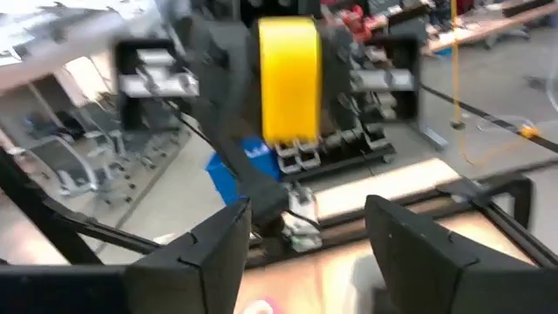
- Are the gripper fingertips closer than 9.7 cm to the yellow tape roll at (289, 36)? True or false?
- true
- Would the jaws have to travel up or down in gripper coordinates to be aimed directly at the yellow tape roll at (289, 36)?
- up
